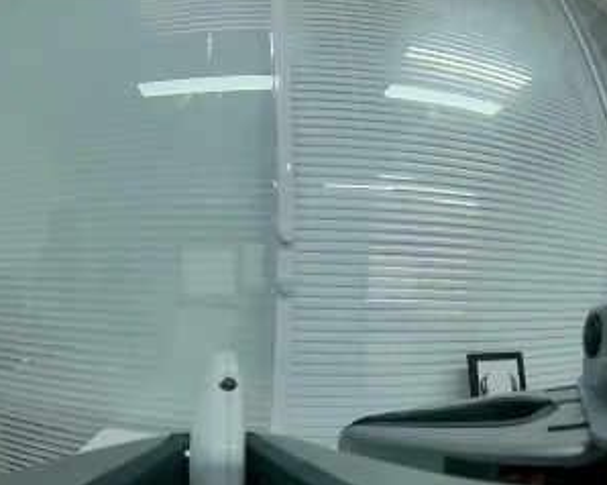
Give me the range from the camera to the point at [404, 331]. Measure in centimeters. 64.1 centimeters
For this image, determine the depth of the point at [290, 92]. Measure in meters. 0.658 meters
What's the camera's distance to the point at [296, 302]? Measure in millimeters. 610 millimeters
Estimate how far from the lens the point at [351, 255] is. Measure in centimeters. 64.2 centimeters
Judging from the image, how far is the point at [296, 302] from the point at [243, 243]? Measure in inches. 6.2 inches
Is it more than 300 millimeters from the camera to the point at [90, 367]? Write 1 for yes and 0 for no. 1
